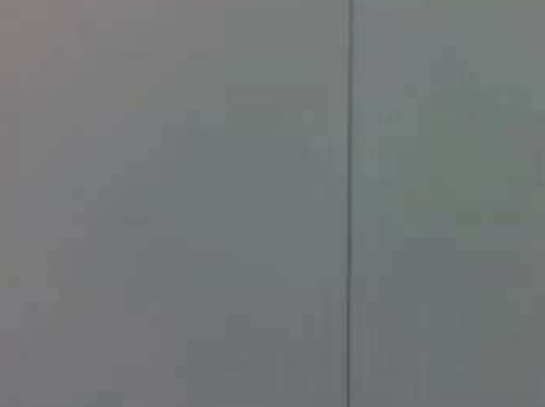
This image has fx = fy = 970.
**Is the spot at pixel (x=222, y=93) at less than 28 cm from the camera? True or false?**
false

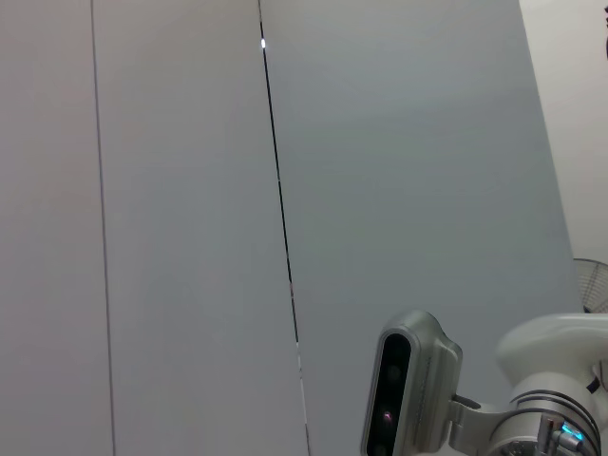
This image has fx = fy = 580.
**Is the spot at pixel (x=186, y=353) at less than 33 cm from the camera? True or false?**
false

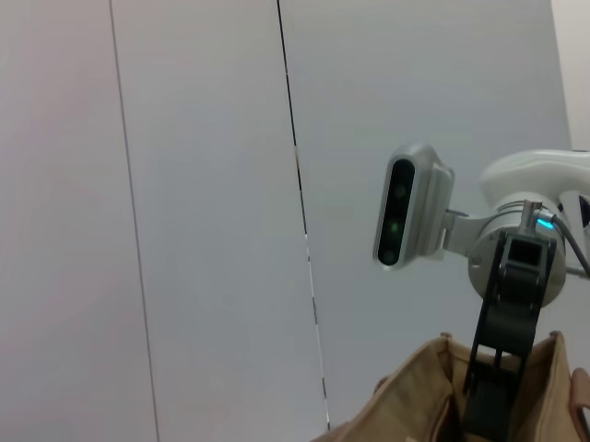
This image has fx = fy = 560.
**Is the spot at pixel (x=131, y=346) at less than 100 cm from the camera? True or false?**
true

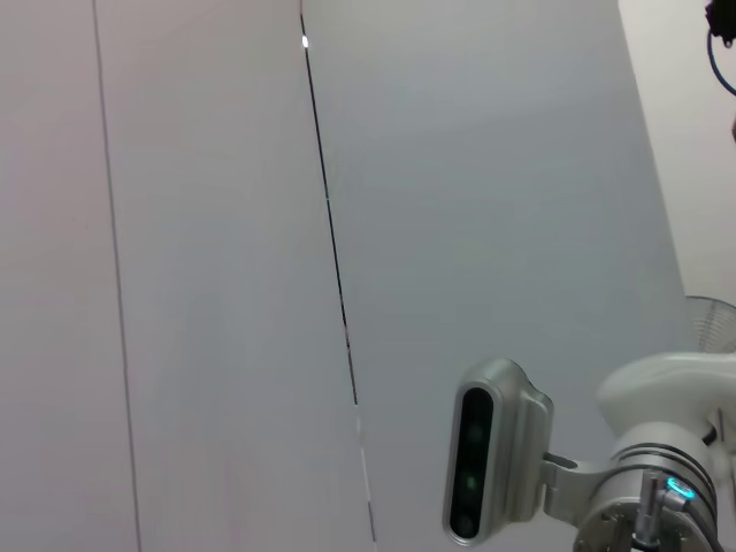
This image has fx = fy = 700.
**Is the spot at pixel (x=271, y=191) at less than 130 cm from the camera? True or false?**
true

